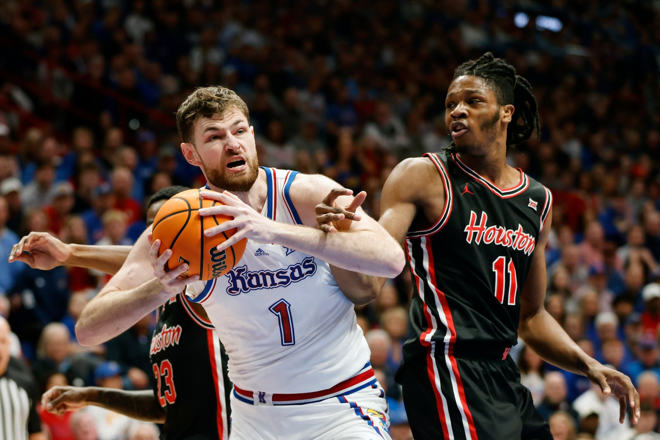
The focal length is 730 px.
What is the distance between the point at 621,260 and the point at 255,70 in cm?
687

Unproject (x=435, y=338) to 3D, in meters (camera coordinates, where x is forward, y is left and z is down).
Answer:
(3.66, -0.53, 0.60)

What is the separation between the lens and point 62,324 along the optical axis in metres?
7.89

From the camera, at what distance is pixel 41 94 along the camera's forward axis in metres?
10.6

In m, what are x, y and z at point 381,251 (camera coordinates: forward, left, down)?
(3.11, -0.22, 0.14)

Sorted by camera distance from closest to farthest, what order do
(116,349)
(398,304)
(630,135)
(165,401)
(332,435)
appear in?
1. (332,435)
2. (165,401)
3. (116,349)
4. (398,304)
5. (630,135)

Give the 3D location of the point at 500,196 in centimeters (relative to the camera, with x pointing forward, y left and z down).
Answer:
(397, -93, -13)

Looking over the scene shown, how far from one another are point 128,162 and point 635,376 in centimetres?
703

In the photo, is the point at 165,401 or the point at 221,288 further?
the point at 165,401

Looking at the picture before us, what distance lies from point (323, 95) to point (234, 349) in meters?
10.3

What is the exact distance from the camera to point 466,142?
395 centimetres

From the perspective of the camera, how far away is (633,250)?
11.0m

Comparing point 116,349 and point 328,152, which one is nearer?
point 116,349

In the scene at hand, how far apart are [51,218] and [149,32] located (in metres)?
4.63

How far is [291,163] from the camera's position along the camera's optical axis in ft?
37.6

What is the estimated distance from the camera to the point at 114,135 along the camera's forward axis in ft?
33.1

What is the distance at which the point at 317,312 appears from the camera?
11.4ft

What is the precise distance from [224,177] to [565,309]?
751cm

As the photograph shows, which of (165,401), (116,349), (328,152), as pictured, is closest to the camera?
(165,401)

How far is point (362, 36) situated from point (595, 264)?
22.4ft

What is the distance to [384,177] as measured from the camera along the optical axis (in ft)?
37.1

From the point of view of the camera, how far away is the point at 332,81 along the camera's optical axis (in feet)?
44.1

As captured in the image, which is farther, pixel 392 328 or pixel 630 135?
pixel 630 135
